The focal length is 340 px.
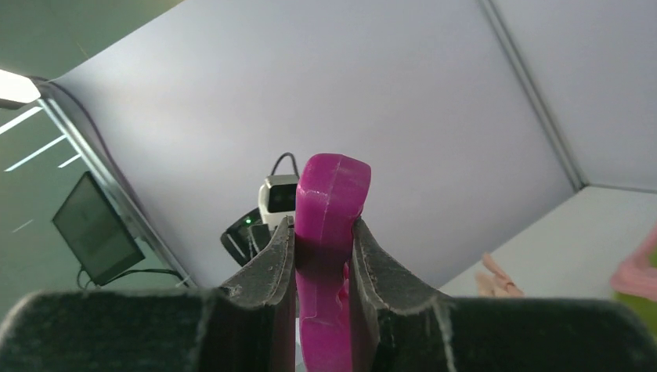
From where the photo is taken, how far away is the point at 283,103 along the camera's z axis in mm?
836

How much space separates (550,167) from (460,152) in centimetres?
27.2

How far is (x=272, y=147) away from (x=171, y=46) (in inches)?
13.04

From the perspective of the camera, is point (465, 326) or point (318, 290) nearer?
point (465, 326)

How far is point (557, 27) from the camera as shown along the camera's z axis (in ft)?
2.428

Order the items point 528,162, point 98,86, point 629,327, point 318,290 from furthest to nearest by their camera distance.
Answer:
point 528,162 → point 98,86 → point 318,290 → point 629,327

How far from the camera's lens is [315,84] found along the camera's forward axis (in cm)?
83.9

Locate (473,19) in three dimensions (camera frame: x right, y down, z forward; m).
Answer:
(0.375, -0.431, 0.864)

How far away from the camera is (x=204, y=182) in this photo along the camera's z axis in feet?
2.741

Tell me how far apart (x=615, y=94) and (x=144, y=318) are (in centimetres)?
94.9

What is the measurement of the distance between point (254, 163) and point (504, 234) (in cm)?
71.5

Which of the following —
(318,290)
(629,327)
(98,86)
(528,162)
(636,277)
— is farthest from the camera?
(528,162)

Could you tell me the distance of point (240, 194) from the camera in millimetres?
848

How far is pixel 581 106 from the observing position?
2.628 ft

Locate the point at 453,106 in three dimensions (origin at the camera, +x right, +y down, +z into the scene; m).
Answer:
(0.329, -0.211, 0.888)

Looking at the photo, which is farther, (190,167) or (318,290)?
(190,167)

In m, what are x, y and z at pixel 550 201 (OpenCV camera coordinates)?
(0.631, 0.045, 0.951)

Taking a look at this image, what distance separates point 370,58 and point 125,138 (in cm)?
62.6

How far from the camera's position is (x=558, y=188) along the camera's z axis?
3.116 ft

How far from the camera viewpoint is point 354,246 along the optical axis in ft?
0.359

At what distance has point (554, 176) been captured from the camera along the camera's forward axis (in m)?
0.944

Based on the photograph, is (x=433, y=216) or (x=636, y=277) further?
(x=433, y=216)

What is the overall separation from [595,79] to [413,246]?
0.566 m
